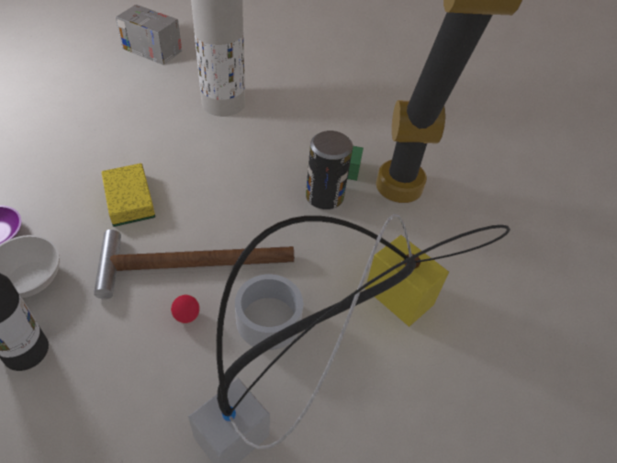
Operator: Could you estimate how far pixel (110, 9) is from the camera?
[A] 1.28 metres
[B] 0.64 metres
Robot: A
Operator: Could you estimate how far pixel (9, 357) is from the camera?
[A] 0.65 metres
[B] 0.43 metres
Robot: A
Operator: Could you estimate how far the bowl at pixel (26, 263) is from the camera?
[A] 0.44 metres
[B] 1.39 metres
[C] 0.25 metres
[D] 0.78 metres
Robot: D
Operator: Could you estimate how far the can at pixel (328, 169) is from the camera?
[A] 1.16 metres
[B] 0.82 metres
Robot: B
